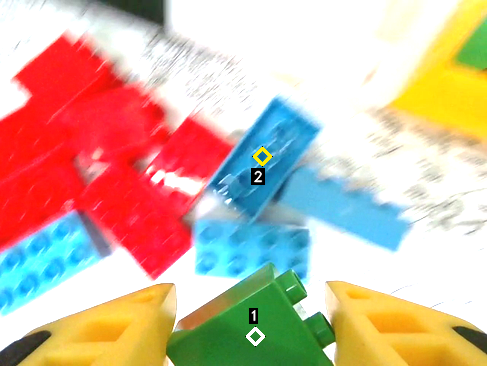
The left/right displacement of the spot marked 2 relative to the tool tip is 0.8 cm right.
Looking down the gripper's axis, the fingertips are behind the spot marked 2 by 7.9 cm.
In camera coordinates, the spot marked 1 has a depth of 7.8 cm.
